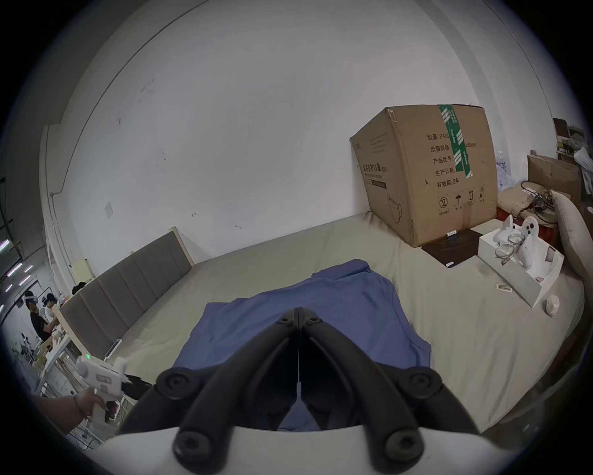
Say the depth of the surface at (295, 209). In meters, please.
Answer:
1.172 meters
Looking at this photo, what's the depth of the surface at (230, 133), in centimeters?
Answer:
101.1 centimeters
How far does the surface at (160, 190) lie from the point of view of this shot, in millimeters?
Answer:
1188 millimeters
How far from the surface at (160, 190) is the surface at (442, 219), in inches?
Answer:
74.0 inches
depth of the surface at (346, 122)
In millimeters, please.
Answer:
934 millimeters
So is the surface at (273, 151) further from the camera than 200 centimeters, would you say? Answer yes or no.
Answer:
no
